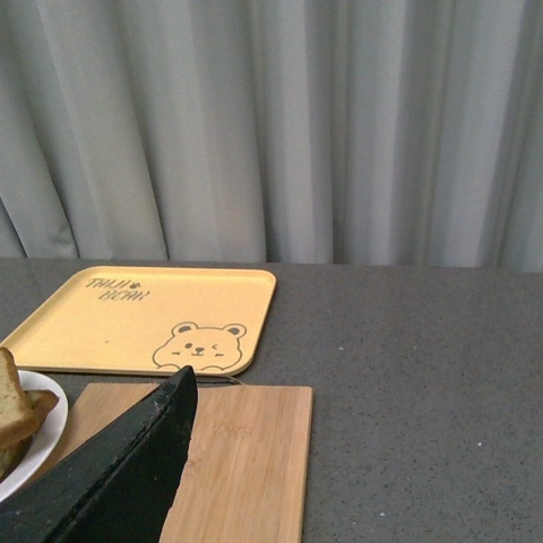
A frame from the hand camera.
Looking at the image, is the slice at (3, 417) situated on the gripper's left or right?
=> left
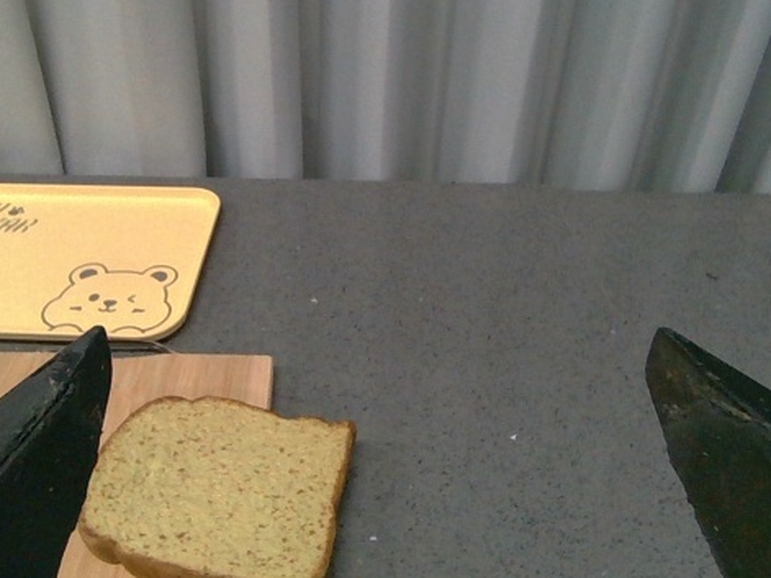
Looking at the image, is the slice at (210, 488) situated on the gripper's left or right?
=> left
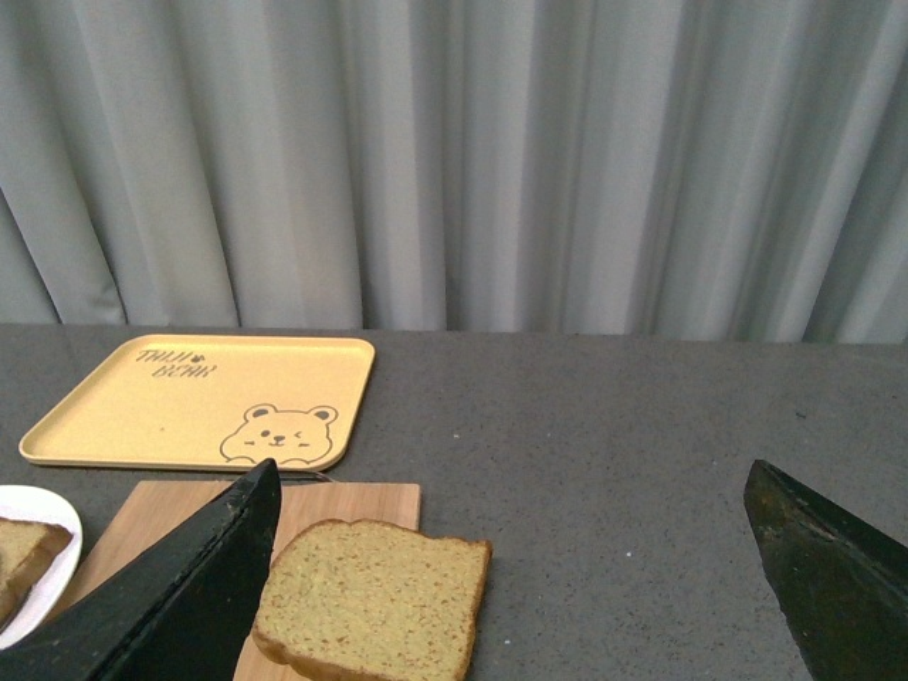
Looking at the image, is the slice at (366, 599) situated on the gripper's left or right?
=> left
